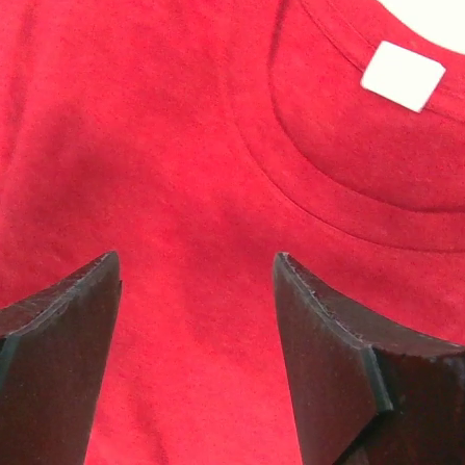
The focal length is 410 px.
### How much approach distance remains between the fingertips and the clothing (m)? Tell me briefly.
Around 0.076 m to go.

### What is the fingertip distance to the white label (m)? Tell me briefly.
Approximately 0.119 m.

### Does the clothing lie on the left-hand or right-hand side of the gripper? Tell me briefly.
Left, that's it.

